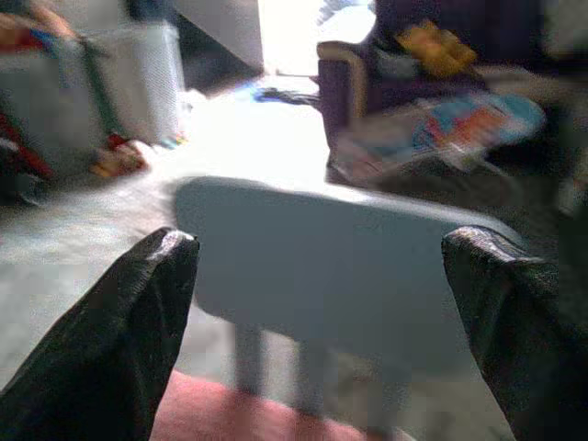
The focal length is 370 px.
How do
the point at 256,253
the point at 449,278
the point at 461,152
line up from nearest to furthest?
the point at 449,278 < the point at 256,253 < the point at 461,152

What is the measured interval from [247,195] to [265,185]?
2.0 cm

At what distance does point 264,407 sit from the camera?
0.475 meters

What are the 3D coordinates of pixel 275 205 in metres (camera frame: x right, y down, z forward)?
(-0.021, -0.012, 0.371)

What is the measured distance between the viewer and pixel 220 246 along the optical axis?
0.410 m

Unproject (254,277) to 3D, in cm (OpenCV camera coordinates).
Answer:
(-4.5, 6.5, 41.1)

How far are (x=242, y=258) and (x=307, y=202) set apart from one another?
0.102 m

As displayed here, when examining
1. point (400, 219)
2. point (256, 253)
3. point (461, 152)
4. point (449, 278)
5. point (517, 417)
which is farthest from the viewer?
point (461, 152)

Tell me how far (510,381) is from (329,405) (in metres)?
0.433

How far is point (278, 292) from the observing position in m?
0.409

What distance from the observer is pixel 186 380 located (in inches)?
21.15

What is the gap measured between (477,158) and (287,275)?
0.922 m

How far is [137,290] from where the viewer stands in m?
0.069

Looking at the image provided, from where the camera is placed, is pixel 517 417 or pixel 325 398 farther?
pixel 325 398

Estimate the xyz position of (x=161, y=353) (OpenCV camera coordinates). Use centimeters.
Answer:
(-2.7, 2.7, 7.5)

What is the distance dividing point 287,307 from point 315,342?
0.052 m

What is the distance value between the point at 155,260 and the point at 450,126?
143.4 cm

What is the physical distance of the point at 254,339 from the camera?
0.463 m

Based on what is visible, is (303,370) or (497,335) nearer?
(497,335)

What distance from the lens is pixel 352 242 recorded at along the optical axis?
1.171ft

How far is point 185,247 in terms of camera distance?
0.096m

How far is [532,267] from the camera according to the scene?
0.074 meters
